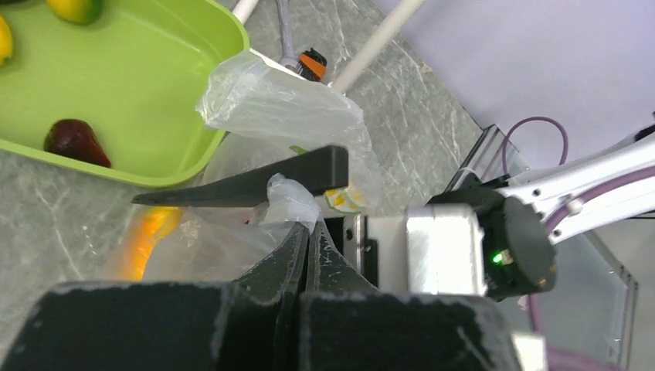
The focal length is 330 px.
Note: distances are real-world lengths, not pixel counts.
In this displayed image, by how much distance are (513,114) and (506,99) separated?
41mm

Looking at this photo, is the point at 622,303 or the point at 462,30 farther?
the point at 622,303

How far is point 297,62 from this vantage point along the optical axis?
0.571 meters

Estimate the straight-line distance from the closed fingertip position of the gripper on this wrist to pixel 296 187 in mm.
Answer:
23

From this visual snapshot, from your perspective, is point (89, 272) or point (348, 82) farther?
point (348, 82)

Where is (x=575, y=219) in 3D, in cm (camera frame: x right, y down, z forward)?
(19.1, 2.4, 25.4)

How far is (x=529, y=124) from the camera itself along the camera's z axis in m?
0.745

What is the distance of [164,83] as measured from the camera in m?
0.456

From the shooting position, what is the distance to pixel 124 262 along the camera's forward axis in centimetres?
36.5

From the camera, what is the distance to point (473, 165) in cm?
71.0

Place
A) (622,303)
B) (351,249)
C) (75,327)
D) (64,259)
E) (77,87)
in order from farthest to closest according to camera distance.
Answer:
1. (622,303)
2. (77,87)
3. (64,259)
4. (351,249)
5. (75,327)

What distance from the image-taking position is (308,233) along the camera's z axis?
0.122m

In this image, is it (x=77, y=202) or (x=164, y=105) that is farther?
(x=164, y=105)

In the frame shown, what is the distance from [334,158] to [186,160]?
331 mm

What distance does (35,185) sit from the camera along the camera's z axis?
0.355 meters

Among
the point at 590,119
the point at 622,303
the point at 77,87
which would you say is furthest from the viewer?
the point at 622,303

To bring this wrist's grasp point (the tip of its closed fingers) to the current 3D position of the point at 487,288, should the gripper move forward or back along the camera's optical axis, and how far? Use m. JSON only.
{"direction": "forward", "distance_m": 0.034}

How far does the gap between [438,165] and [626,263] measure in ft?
2.137

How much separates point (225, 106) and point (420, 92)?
1.947 ft

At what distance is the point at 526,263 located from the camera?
17.3 cm

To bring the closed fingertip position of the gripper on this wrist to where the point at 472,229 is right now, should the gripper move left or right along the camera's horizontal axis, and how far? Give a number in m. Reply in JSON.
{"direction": "right", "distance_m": 0.057}

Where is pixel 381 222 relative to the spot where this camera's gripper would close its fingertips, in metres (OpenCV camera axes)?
(0.033, -0.001, 0.013)

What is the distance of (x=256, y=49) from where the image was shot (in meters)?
0.551

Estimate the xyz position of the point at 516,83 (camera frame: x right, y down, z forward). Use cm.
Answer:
(40.8, -22.3, 71.1)

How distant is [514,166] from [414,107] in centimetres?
29.8

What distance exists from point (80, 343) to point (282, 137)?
0.194 m

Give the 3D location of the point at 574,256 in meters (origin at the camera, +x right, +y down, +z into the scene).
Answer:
(0.581, 0.161, 0.773)
